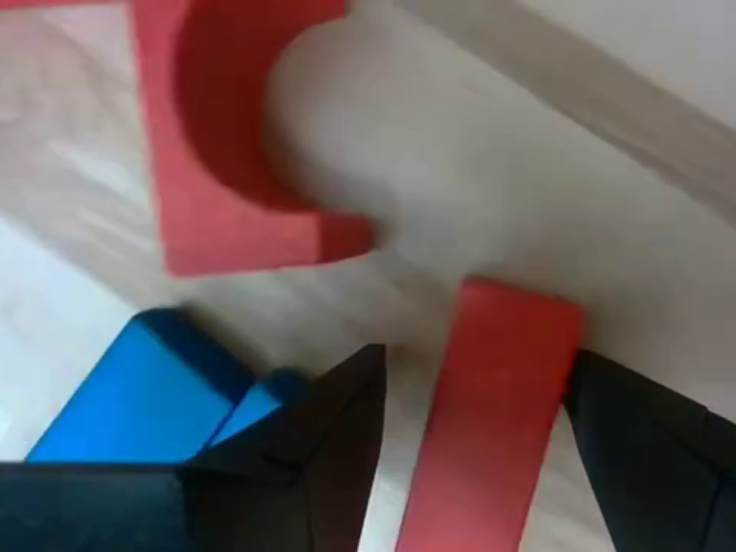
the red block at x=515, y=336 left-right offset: right by 0.006 m
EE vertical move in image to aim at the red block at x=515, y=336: up
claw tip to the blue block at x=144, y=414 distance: 0.071 m
